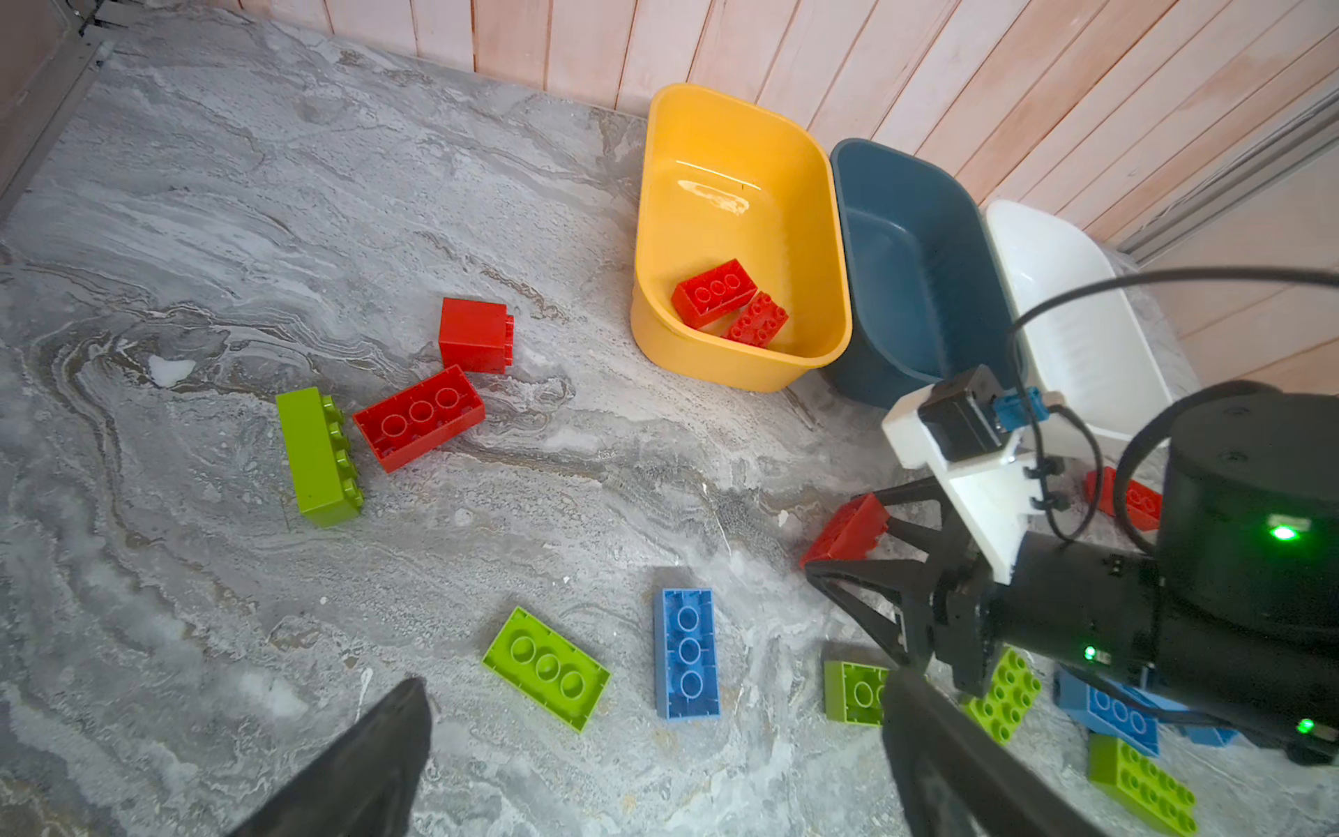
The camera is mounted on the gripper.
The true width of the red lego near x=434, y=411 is 0.037 meters.
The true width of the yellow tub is 0.166 meters.
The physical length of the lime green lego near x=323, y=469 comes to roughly 0.069 meters.
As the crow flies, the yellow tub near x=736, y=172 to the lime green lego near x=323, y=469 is 0.405 meters.
